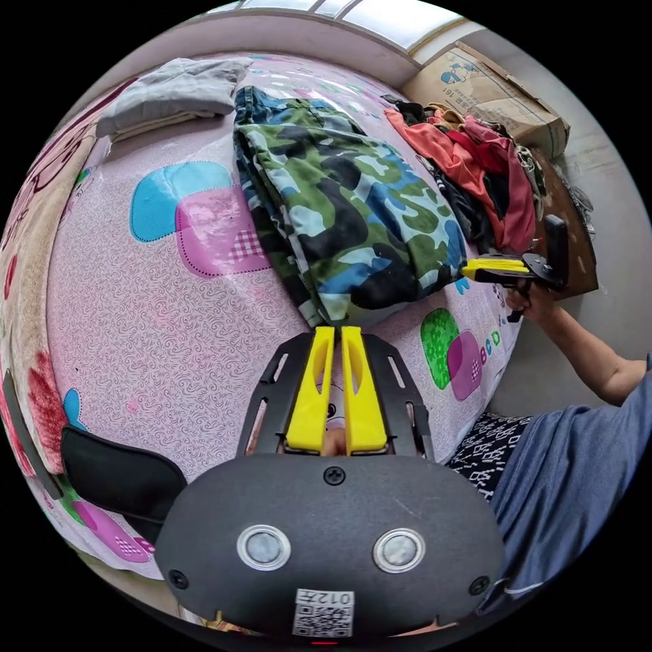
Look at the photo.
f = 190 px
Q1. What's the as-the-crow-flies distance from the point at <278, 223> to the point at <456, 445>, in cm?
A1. 48.9 cm.

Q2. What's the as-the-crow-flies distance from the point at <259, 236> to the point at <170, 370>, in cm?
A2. 17.4 cm.

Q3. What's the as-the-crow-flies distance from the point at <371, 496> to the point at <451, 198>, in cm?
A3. 69.8 cm.

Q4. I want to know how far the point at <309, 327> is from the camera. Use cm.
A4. 20.4 cm.

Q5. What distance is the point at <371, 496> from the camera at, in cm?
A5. 4.1 cm.

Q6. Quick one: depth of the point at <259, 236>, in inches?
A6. 7.7 in.

